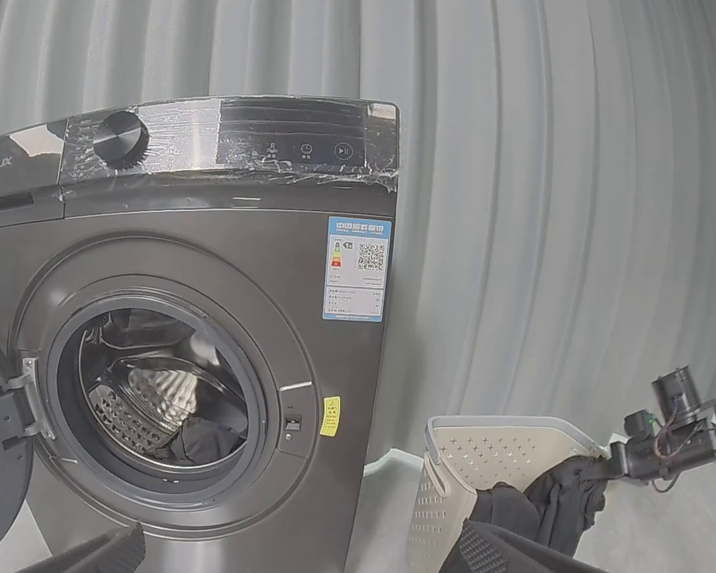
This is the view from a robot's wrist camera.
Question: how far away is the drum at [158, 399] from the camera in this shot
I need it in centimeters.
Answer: 64.2 centimeters

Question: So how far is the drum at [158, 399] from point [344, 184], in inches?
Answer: 24.7 inches

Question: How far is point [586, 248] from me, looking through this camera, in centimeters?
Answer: 102.0 centimeters

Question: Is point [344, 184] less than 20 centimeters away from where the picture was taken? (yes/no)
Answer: no

